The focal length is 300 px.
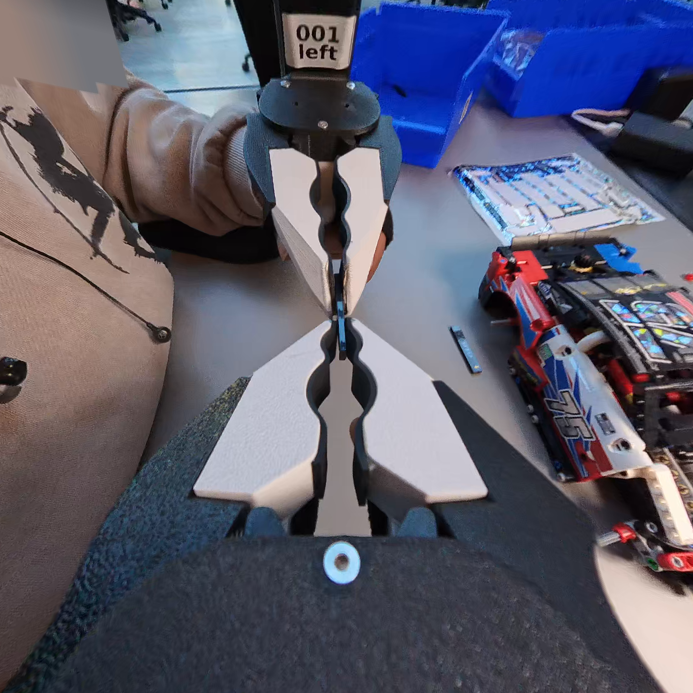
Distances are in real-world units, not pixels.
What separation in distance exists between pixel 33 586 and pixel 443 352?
28.7 cm

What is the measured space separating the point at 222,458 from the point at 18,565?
0.164m

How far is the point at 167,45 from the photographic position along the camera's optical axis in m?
3.114

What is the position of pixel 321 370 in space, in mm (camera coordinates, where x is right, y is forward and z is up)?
(-8, 101, -8)

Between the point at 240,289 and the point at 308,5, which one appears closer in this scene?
the point at 308,5

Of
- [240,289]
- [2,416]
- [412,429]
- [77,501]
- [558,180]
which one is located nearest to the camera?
[412,429]

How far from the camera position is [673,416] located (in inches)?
6.90

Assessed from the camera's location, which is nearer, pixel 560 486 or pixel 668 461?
pixel 668 461

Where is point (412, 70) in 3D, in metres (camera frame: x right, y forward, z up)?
(0.119, 0.557, 0.498)

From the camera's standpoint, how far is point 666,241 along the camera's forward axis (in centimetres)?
33.6

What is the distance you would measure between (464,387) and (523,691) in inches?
8.61

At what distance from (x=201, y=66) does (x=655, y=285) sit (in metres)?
3.892

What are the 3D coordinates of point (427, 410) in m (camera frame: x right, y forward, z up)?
(0.022, 0.084, -0.018)

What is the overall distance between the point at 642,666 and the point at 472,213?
1.311ft

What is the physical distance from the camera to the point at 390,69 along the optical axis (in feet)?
1.863

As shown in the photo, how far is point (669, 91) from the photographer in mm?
453

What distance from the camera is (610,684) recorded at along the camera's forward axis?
3.8 centimetres

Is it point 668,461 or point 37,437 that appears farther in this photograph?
point 668,461

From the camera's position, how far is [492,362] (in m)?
0.256

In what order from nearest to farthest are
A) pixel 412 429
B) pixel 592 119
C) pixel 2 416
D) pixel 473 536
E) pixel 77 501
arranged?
pixel 473 536 → pixel 412 429 → pixel 2 416 → pixel 77 501 → pixel 592 119

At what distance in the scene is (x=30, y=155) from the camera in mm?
190

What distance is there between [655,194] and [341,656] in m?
0.567

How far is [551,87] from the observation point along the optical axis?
18.57 inches
